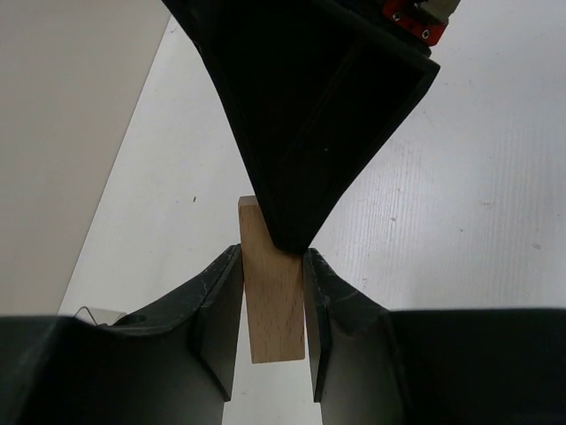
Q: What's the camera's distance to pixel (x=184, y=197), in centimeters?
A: 48.2
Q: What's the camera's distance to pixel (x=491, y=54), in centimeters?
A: 37.3
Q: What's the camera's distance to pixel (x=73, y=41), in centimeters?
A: 48.9
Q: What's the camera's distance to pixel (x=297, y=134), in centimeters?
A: 11.0
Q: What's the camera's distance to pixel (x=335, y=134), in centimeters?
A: 11.0
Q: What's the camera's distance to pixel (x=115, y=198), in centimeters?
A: 54.0
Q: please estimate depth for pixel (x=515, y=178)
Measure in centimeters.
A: 32.3
